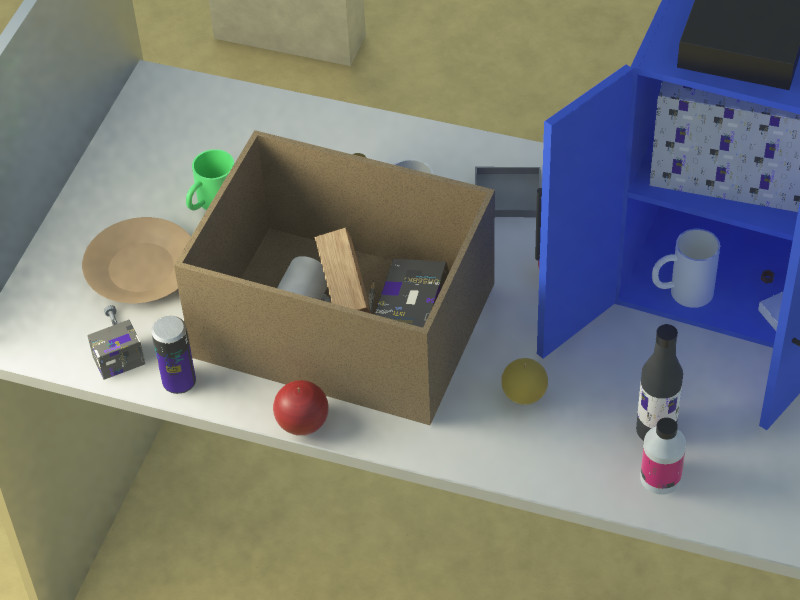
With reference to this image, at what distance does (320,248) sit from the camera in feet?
9.826

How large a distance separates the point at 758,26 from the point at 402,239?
0.714 metres

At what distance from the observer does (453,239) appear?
3.037m

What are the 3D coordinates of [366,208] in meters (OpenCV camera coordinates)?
(-0.053, -0.146, 3.058)

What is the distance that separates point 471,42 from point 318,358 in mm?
2010

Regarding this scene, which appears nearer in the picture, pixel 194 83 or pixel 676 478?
pixel 676 478

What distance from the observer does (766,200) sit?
2822 mm

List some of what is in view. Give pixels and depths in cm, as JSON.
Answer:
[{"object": "bottle", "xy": [663, 457], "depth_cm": 275.5}, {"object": "mug", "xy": [208, 176], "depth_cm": 324.5}]

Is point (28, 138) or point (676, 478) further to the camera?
point (28, 138)

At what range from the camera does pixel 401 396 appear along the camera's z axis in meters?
2.889

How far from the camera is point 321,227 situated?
313.6 centimetres

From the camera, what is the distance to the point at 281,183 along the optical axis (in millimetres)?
3089

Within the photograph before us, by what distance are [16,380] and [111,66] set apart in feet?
2.073

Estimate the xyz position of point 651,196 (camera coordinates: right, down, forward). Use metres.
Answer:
(0.373, -0.154, 2.853)

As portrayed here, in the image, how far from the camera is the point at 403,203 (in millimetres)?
3016

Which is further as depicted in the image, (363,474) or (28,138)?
(363,474)

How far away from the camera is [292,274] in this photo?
3.018 metres

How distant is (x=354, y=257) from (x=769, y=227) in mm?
641
